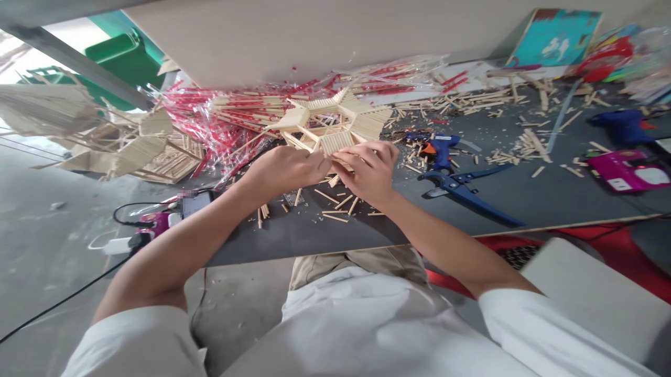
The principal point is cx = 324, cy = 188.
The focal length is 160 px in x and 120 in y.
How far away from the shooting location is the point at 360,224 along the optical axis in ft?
1.093

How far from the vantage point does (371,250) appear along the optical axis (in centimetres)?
37.5

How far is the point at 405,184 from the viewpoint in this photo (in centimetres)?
35.8

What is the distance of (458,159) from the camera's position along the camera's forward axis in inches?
14.55

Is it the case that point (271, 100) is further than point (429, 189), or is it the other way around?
point (271, 100)

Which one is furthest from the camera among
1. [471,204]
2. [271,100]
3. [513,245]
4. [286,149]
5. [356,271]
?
[513,245]

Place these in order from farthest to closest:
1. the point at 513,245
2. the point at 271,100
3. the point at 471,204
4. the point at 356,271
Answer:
the point at 513,245
the point at 271,100
the point at 356,271
the point at 471,204

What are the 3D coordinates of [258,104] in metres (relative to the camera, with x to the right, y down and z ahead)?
(-0.183, -0.311, 0.457)

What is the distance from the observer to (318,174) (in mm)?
212

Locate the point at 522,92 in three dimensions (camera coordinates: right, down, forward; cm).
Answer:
(50.0, -32.2, 41.7)

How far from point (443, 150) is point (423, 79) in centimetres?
30.0

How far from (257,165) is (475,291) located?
0.380 metres

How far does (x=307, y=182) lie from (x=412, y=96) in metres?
0.478

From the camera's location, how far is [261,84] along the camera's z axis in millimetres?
472

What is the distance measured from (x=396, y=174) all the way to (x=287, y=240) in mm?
303

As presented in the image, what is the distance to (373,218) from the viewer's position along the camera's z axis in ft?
1.095

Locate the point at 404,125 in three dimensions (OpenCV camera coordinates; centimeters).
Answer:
(20.4, -21.6, 42.0)

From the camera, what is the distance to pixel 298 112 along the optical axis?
0.324 meters

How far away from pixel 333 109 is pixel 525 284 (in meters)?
0.467

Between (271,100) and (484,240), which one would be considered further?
(484,240)

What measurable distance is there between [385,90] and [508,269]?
57.1cm

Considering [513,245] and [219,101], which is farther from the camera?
[513,245]

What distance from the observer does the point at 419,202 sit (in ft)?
1.142
